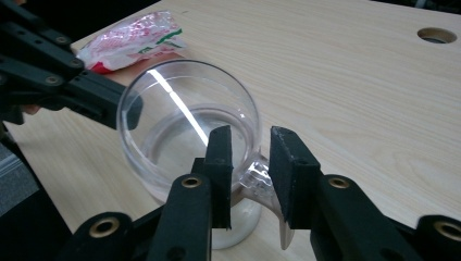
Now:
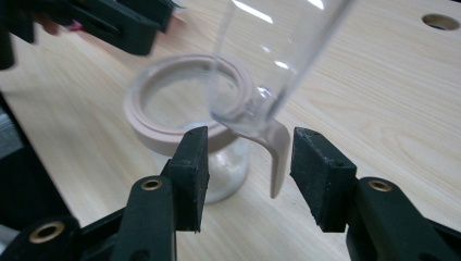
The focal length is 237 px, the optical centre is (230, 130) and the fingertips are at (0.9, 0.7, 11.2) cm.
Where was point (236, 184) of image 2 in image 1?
[250, 228]
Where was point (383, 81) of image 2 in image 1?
[387, 102]
